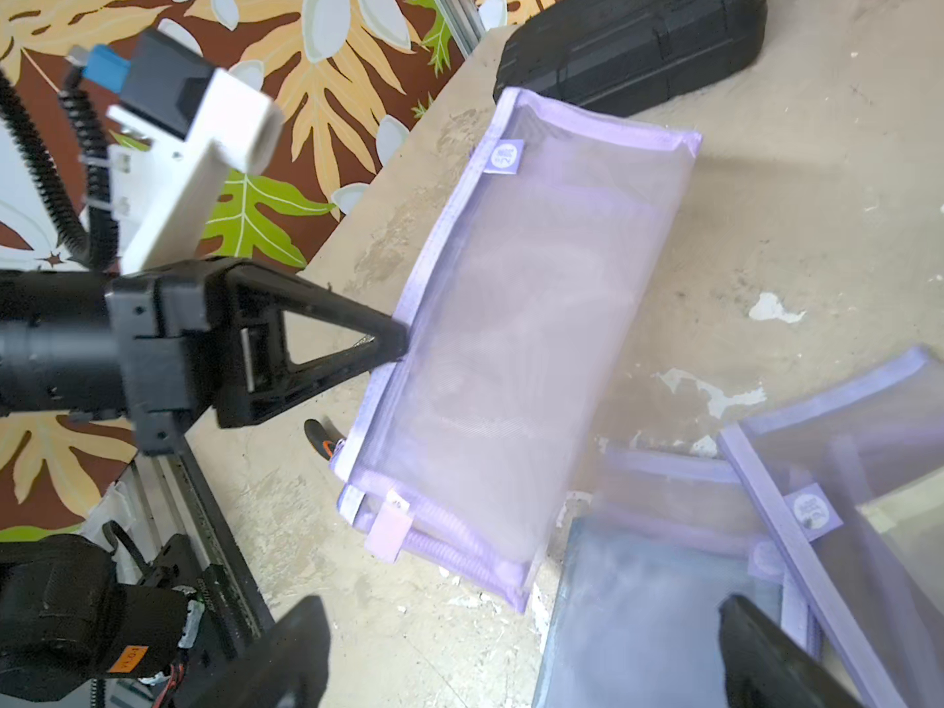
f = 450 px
<question>How far do the fingertips need to slide left or right to match up with the lilac pencil pouch at pixel (x=454, y=461)? Report lengths in metres.</question>
<answer>Left: 0.035 m.</answer>
<question>Depth estimate for the lilac pencil pouch at pixel (x=454, y=461), please. Report lengths in metres.</question>
<answer>~0.226 m.</answer>
